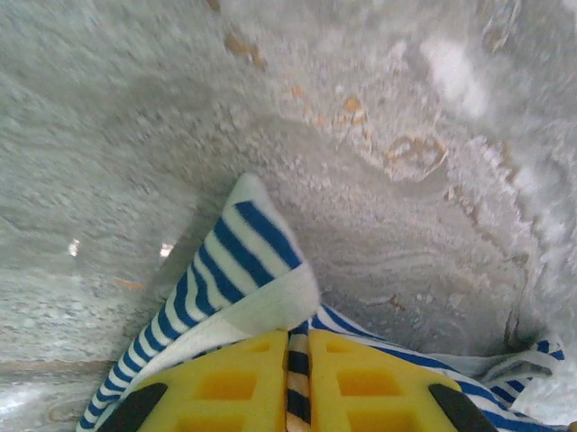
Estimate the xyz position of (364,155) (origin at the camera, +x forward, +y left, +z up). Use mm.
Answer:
(110, -22, 19)

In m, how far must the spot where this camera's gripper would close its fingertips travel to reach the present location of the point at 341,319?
0.050

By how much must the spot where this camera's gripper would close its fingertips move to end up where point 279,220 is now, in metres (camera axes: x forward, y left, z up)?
(0.006, 0.005, 0.034)

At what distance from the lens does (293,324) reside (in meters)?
0.092

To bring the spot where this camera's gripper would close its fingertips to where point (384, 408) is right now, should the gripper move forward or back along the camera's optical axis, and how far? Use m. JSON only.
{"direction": "back", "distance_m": 0.036}

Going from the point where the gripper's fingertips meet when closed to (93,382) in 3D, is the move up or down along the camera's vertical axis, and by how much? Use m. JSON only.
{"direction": "down", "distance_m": 0.029}

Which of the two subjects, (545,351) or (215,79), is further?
(545,351)

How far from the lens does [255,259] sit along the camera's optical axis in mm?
95

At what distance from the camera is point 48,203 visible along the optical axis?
0.309ft

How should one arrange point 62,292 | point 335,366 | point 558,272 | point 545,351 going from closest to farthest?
point 335,366, point 62,292, point 558,272, point 545,351

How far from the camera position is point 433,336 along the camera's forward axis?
176 millimetres

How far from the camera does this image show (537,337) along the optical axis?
20.4 centimetres

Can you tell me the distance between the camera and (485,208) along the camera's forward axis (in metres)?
0.136

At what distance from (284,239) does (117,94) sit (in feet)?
0.179

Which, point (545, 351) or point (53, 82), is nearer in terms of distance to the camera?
point (53, 82)

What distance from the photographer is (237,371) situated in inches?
2.75

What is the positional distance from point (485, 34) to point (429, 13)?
20mm

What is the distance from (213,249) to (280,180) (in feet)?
0.094

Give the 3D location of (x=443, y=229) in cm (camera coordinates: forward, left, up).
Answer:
(13.7, -5.8, -0.5)

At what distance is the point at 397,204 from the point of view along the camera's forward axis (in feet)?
0.407

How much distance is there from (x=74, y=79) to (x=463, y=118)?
4.29 inches

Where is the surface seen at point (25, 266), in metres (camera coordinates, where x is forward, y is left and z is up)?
(0.102, 0.078, -0.015)

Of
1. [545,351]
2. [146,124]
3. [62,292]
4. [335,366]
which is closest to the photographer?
[335,366]

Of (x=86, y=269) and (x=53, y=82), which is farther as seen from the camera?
(x=86, y=269)

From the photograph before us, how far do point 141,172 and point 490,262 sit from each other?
0.477 ft

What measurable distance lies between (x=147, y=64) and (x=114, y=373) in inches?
4.22

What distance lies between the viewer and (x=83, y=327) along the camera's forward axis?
119 millimetres
